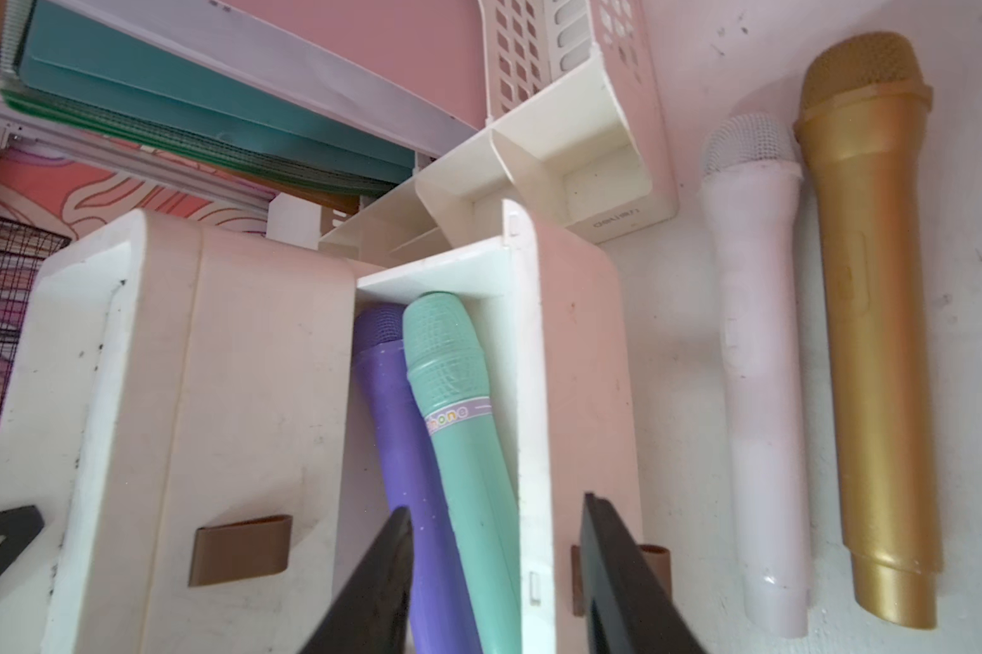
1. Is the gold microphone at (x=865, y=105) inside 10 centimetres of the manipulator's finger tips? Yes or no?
No
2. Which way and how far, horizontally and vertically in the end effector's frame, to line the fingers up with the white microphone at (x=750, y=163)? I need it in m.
In gripper coordinates, pointing the fingers straight at the white microphone at (x=750, y=163) calls for a shift of 0.127 metres to the right and 0.043 metres up.
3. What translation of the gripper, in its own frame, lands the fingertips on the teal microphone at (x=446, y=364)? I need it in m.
Measured from the fingertips in the end effector's frame, the teal microphone at (x=446, y=364) lies 0.029 metres to the left, 0.050 metres down and 0.126 metres forward.
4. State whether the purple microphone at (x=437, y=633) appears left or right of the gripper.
That's left.
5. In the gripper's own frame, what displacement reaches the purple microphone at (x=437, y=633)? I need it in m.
Move 0.031 metres to the left, 0.152 metres down and 0.056 metres forward.
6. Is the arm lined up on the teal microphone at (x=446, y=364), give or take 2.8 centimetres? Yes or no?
No
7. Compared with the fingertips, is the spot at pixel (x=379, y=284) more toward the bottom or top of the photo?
The spot at pixel (x=379, y=284) is closer to the top edge than the fingertips.
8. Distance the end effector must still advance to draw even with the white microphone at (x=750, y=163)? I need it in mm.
Around 158 millimetres forward.
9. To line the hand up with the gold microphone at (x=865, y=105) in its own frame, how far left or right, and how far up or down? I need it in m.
To line the gripper up with the gold microphone at (x=865, y=105) in its own frame, it should move 0.163 metres to the right and 0.070 metres up.
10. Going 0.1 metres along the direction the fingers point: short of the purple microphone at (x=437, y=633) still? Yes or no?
No
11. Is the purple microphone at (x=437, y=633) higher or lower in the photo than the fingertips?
The purple microphone at (x=437, y=633) is lower in the photo.
